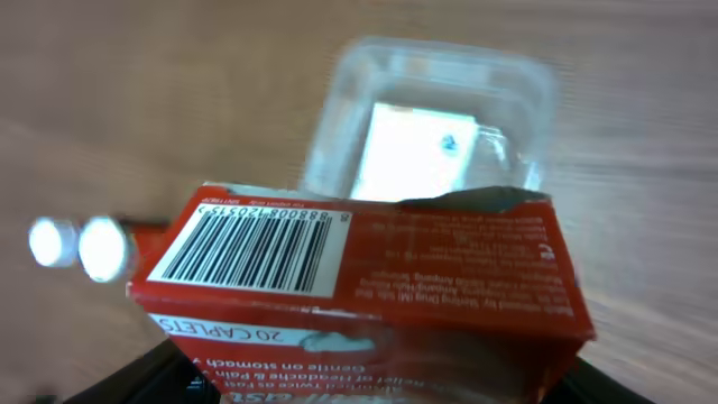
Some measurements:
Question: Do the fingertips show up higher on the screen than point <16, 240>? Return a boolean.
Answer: false

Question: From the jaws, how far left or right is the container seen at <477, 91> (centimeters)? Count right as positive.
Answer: 10.2

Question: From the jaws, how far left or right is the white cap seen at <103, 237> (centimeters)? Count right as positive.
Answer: -16.4

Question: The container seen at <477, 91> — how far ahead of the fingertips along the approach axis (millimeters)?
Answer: 249

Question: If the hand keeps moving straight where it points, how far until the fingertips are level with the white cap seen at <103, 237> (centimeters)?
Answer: 13.0

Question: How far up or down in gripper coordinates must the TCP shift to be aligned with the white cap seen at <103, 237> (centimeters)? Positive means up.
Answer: -4.8

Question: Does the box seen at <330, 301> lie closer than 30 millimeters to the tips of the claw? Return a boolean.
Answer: false

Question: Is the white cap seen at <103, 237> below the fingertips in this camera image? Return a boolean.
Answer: false

